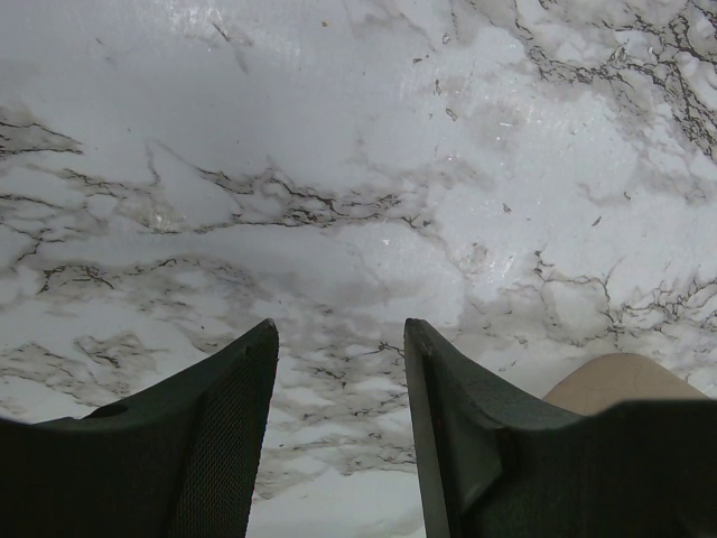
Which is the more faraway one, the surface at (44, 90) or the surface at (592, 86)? surface at (592, 86)
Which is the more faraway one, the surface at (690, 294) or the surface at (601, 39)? surface at (690, 294)
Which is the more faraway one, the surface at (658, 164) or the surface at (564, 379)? surface at (564, 379)
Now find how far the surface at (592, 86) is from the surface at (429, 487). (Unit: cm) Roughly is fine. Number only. 18
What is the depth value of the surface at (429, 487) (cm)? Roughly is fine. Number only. 10
